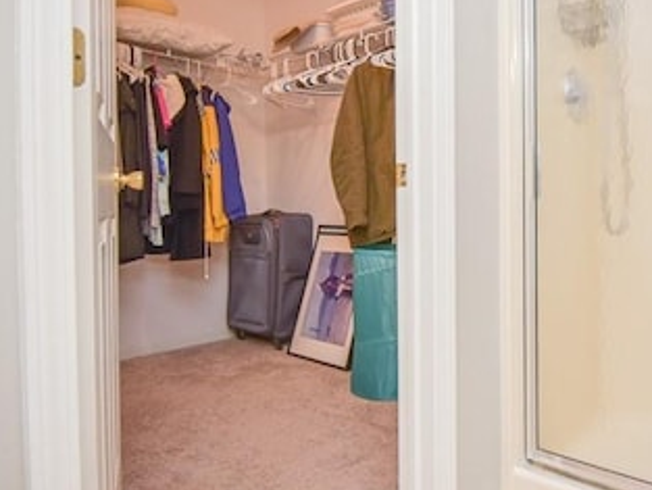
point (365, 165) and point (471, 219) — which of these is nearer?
point (471, 219)

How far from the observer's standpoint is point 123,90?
7.93 ft

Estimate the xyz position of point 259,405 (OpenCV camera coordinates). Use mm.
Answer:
(-231, 634, 2176)

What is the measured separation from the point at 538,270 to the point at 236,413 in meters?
1.36

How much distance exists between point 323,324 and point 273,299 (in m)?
0.35

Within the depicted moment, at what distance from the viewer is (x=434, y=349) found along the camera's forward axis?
1.09 m

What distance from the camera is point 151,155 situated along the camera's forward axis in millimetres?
2524

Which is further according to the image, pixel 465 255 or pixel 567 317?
pixel 567 317

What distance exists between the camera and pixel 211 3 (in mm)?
3138

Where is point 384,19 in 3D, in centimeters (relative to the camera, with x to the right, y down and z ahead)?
(28, -103, 219)

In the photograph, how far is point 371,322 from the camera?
2.10 m

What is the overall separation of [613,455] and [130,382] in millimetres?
2114

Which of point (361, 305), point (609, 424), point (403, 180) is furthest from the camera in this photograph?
point (361, 305)

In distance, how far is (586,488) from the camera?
3.63ft

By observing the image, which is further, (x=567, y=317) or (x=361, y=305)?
(x=361, y=305)

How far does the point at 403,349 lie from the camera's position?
1158mm

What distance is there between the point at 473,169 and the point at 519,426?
674 mm

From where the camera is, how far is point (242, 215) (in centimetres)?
296

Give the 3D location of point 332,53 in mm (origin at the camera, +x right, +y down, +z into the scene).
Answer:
(55, -1001, 2547)

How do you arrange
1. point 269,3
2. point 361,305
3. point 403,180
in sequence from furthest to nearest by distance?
point 269,3, point 361,305, point 403,180

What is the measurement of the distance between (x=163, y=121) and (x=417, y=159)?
1.87 metres

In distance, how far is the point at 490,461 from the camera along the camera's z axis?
123 cm

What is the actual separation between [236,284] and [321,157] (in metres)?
0.89
